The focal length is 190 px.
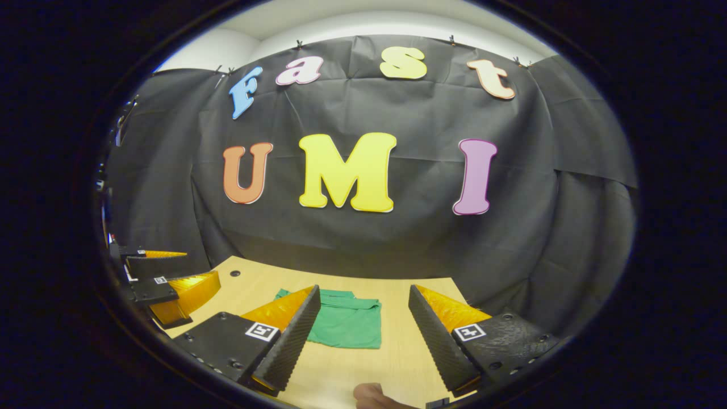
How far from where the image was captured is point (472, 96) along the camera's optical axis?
0.505 metres

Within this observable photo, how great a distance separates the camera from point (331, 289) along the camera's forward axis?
652mm

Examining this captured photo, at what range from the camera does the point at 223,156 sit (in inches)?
25.65

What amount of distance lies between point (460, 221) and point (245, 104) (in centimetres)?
113.4

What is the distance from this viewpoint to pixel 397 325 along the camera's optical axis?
0.467 metres

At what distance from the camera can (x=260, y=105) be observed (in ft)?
1.948

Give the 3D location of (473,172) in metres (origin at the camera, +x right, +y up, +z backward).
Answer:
(0.390, 0.150, -0.550)

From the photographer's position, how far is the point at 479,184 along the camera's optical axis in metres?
0.557

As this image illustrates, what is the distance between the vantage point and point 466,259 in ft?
2.158

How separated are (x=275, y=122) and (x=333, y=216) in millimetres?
516

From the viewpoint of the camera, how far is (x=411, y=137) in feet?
1.881

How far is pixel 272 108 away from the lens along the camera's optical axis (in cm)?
59.6

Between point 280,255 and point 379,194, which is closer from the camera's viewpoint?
point 379,194

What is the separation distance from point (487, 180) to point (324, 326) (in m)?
0.790

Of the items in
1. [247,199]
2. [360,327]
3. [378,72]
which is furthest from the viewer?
[247,199]

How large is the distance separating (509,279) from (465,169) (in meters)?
0.658

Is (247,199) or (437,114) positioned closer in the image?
(437,114)

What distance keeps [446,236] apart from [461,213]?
0.117 meters

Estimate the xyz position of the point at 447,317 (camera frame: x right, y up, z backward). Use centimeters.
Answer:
(5.0, -7.5, -8.3)

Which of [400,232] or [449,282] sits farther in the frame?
[449,282]

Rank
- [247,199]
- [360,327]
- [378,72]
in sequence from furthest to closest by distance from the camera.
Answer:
[247,199] → [378,72] → [360,327]

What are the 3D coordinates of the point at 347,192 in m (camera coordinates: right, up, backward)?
(-0.060, 0.069, -0.630)

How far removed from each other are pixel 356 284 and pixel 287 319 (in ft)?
2.229
